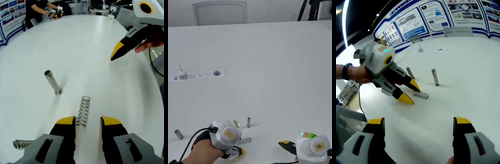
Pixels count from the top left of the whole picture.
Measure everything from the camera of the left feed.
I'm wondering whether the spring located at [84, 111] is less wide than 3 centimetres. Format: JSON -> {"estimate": true}
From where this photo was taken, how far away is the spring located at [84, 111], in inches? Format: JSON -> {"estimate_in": 5.0}
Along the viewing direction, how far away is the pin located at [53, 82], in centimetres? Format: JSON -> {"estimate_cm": 11.7}
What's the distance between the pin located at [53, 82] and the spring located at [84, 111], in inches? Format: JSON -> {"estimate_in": 2.8}
